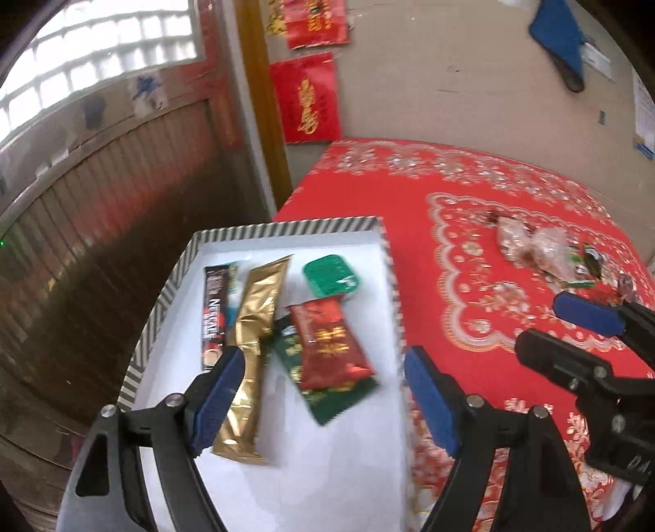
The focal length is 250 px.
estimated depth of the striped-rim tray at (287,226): 27.0 cm
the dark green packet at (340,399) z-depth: 16.8 cm
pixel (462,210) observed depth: 32.5 cm
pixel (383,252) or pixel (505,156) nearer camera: Pixel (383,252)
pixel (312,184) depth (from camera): 41.2 cm
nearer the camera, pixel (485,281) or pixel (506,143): Pixel (485,281)
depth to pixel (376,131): 57.8 cm
